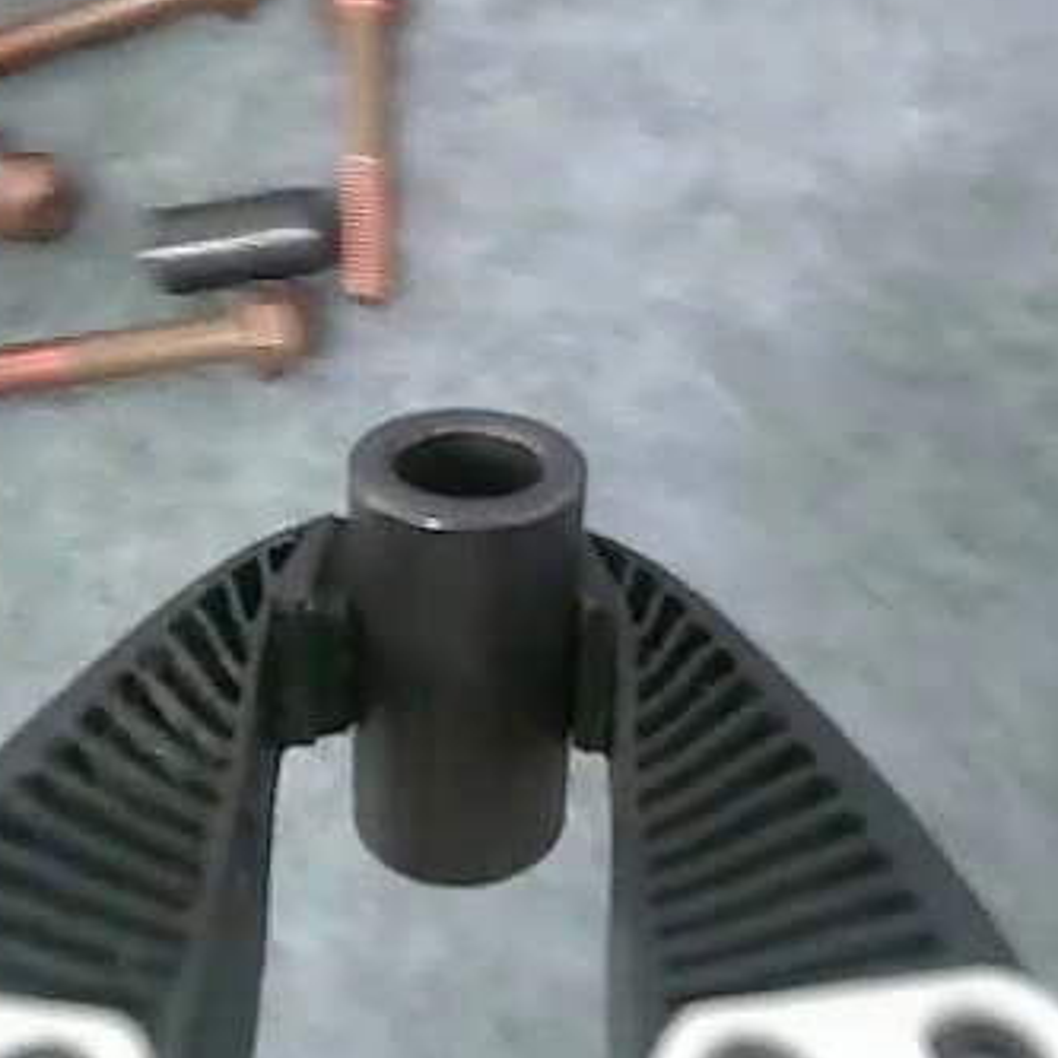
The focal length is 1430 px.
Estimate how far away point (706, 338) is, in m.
0.282
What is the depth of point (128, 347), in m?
0.286
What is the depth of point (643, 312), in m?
0.285
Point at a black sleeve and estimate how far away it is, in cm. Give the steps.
Position in the image: (455, 729)
Edges: (441, 885), (475, 412)
Size in pixels = sqrt((475 - 441)^2 + (885 - 412)^2) = 474 px
True size: about 4.3 cm
Distance = focal length * true size / size in pixels = 1430 * 4.3 / 474 = 13.0 cm
